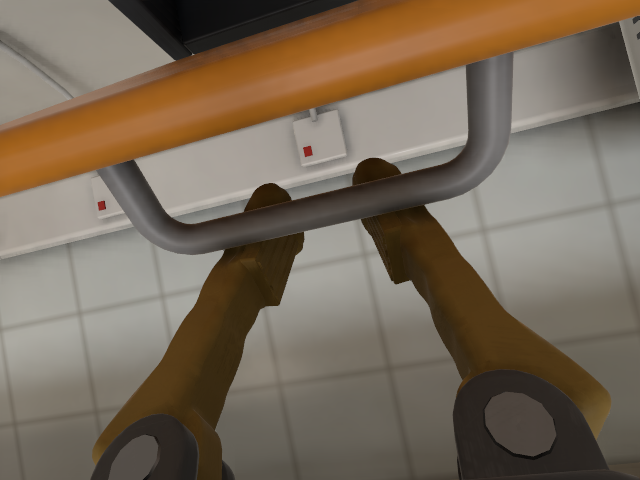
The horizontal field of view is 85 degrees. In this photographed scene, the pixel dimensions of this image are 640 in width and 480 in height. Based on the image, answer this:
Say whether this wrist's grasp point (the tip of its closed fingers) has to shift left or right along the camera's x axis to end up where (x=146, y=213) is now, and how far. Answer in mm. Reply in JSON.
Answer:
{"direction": "left", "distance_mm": 53}

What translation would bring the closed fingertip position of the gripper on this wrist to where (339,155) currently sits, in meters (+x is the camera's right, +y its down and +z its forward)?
(0.021, -0.091, 0.294)

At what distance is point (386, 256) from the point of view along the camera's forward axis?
10.1 cm

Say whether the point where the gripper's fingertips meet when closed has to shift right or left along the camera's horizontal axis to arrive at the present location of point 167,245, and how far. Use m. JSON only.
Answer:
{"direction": "left", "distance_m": 0.049}

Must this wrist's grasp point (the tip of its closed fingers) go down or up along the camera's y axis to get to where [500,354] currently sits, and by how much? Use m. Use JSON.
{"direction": "down", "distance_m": 0.034}

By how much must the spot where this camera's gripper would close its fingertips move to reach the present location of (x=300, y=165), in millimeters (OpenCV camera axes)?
(-28, -82, 312)

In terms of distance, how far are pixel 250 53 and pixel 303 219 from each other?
46mm

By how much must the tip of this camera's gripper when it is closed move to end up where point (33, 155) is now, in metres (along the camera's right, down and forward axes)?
(-0.065, -0.005, -0.060)

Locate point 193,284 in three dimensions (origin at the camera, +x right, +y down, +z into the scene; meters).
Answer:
(-0.184, 0.065, 0.506)

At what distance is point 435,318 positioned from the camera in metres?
0.084

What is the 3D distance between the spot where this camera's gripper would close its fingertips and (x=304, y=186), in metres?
0.351

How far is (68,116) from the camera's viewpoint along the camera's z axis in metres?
0.073

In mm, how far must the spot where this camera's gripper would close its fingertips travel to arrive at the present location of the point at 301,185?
352

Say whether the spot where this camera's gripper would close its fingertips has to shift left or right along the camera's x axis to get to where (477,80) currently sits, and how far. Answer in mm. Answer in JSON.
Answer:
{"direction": "right", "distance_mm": 34}

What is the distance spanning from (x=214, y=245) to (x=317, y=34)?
0.216ft

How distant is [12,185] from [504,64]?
0.377 feet

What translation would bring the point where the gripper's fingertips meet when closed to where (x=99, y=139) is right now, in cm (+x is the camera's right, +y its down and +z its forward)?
(-4.9, -0.8, -6.2)

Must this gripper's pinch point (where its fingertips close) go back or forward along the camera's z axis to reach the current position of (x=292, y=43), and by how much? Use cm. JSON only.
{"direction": "back", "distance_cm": 7.1}

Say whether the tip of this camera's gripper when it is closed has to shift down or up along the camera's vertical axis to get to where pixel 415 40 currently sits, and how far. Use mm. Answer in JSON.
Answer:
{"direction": "up", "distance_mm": 22}

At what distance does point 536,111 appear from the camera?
39.9 cm
